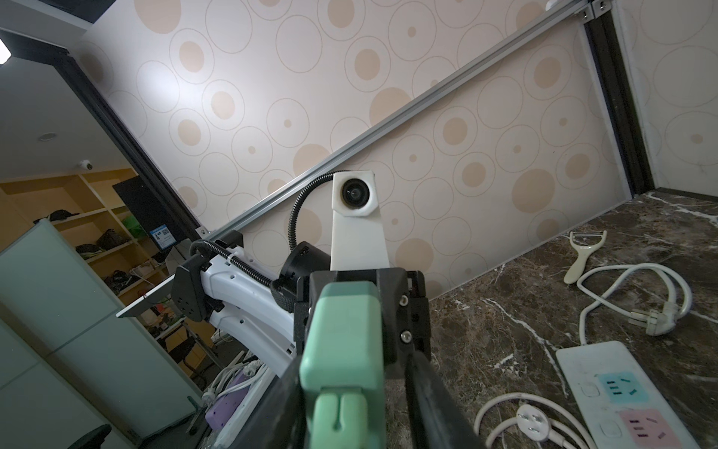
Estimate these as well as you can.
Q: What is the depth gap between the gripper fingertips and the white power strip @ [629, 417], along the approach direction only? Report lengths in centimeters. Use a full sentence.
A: Along where the gripper points, the separation between its tips and the white power strip @ [629, 417] is 9.1 cm.
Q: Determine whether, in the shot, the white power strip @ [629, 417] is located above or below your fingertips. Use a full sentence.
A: In the shot, the white power strip @ [629, 417] is below the fingertips.
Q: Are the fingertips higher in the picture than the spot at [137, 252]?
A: No.
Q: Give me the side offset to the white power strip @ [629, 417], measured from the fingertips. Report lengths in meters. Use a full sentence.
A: Lining my fingers up with the white power strip @ [629, 417] takes a sideways move of 0.299 m right.
